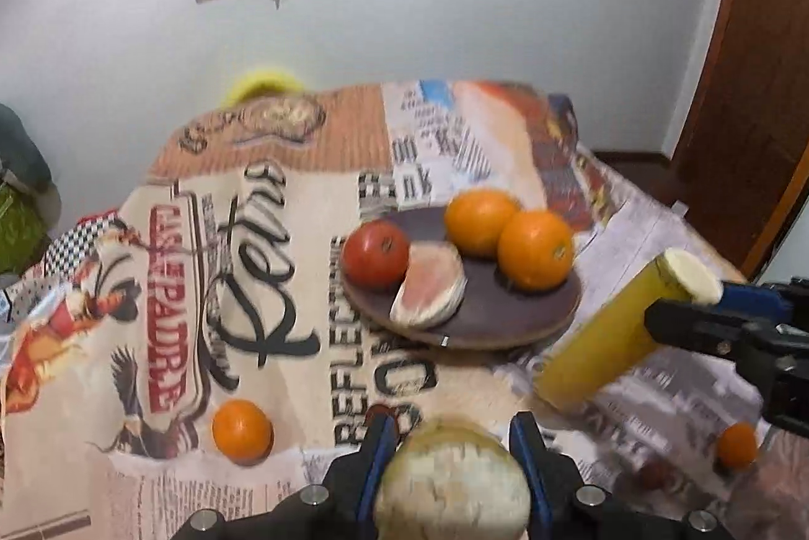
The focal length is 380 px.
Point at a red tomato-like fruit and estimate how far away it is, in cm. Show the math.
Position in the image: (376, 251)
Edges: (342, 252), (408, 256)
Apparent size = √((408 - 342)² + (256 - 252)²) = 66 px
Physical size ≈ 4.6 cm
Depth = focal length · physical size / apparent size = 380 · 4.6 / 66 = 26.5 cm
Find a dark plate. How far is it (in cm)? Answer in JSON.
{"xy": [496, 316], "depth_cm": 28.0}
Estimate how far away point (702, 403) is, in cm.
25.0
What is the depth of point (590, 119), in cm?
158.1
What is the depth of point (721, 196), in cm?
162.7
